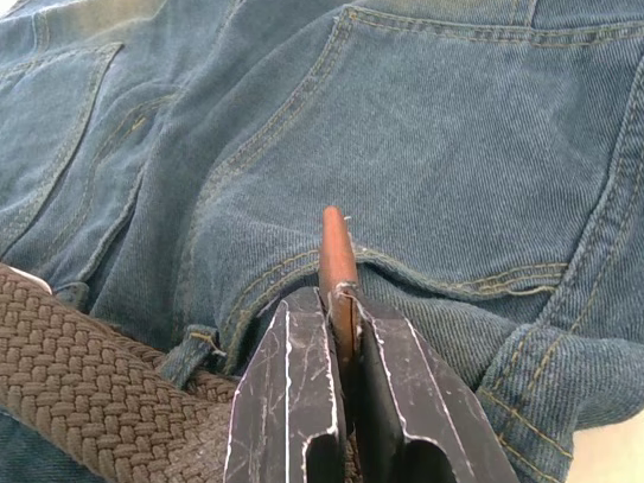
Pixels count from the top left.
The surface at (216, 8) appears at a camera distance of 28 centimeters.
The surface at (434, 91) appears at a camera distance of 20 centimeters.
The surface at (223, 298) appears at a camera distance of 15 centimeters.
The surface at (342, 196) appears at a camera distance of 18 centimeters.
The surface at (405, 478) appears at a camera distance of 6 centimeters.
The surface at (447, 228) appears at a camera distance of 16 centimeters.
